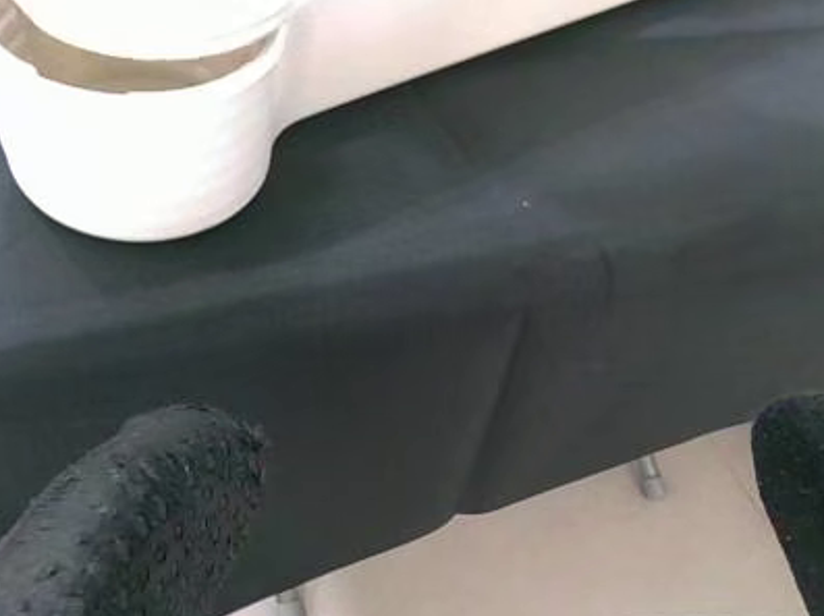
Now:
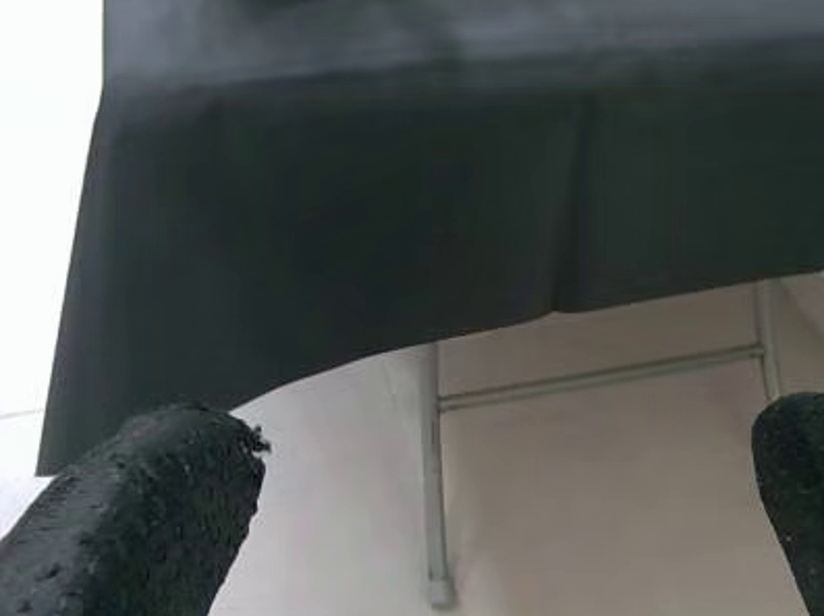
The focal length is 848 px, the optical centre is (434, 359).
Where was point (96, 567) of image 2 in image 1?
on the gripper
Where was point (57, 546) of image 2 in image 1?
on the gripper
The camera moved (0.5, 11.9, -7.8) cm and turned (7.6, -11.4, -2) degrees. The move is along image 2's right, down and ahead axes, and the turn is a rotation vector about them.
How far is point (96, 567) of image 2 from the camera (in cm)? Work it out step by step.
Match in image 1: it moves with the camera, so can't triangulate
Depth ≈ 6.5 cm
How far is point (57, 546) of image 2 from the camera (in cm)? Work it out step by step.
Match in image 1: it moves with the camera, so can't triangulate
Depth ≈ 6.6 cm
